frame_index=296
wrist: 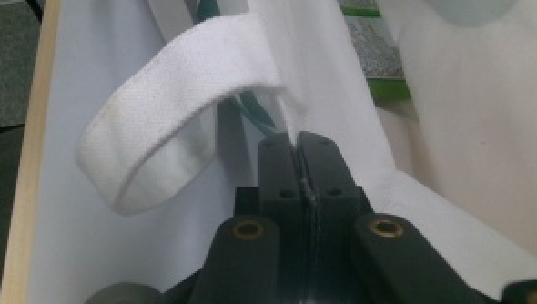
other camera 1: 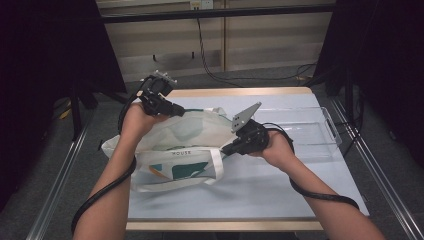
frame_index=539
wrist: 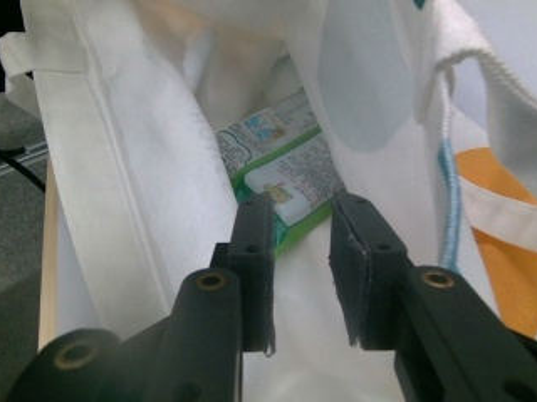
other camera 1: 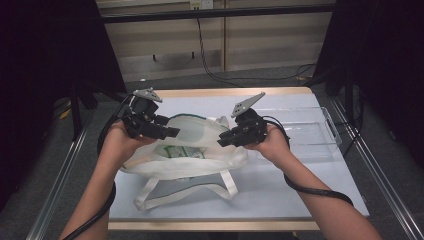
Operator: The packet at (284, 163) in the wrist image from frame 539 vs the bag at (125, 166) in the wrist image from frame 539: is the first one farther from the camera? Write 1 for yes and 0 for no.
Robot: 1
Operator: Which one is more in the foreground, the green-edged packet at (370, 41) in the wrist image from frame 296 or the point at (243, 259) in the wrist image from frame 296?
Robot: the point at (243, 259) in the wrist image from frame 296
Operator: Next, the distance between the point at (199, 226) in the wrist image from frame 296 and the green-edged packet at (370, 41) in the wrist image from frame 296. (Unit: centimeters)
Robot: 15.3cm
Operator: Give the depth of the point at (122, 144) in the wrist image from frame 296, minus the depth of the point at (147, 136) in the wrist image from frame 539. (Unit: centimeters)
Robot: -10.3cm
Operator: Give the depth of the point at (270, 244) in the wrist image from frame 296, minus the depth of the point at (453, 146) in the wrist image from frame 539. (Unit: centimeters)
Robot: -18.8cm
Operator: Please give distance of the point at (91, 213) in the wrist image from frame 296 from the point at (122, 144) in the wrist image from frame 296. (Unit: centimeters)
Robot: 16.2cm
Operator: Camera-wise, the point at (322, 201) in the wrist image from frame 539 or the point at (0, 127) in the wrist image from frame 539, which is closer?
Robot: the point at (322, 201) in the wrist image from frame 539
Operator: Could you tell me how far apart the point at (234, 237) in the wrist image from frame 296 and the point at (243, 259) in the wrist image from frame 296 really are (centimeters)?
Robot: 0.6cm
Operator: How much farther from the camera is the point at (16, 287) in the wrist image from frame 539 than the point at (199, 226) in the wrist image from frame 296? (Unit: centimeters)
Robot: 18.4cm
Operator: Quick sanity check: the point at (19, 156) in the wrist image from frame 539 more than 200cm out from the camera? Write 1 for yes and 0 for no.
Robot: 0
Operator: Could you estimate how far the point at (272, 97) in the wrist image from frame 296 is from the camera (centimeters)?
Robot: 11.2cm
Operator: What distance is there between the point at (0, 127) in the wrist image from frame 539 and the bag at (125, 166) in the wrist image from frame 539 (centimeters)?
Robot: 155.8cm
